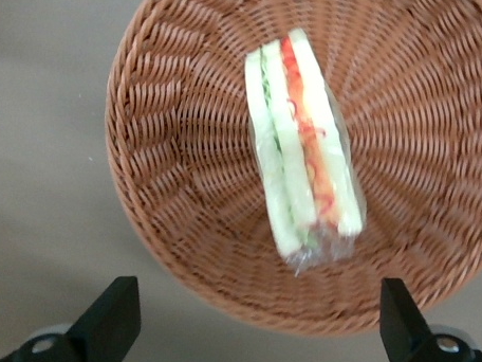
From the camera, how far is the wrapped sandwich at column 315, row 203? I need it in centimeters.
The depth is 21.7 cm.

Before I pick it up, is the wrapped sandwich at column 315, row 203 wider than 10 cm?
Nope.

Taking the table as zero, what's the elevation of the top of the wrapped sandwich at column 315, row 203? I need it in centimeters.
It reaches 12.9 cm.

